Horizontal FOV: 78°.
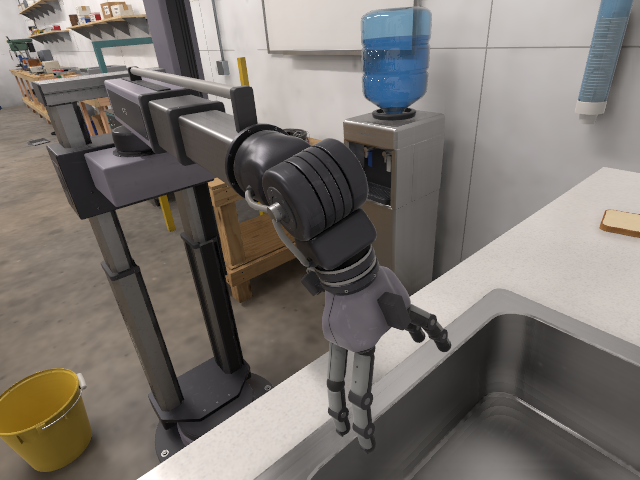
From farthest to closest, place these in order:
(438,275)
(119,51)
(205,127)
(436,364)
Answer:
(119,51)
(438,275)
(436,364)
(205,127)

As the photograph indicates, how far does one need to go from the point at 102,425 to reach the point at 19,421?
0.28 m

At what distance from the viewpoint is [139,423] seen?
61.94 inches

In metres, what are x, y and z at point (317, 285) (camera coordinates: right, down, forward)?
(-0.003, 0.051, 0.443)

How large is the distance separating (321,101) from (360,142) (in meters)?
0.83

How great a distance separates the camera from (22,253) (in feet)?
9.65

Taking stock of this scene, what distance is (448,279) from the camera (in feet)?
2.43

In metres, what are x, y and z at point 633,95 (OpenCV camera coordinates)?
(0.984, -0.454, 1.237)

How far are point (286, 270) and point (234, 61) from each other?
1.67m

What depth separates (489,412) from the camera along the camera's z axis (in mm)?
680

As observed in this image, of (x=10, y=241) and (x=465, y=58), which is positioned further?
(x=10, y=241)

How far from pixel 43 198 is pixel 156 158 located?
3.91 m

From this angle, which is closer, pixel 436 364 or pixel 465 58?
pixel 436 364

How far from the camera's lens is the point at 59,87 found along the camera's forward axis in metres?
0.92

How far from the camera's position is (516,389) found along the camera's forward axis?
0.70 metres

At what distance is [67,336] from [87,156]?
154.3cm

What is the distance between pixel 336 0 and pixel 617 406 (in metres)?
2.06

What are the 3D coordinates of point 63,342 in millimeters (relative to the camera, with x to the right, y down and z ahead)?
(-1322, 528, 2032)

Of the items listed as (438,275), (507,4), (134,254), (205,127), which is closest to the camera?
(205,127)

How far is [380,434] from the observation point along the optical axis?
50.8cm

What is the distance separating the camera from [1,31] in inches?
387.02

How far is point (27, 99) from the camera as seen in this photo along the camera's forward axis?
930.3cm
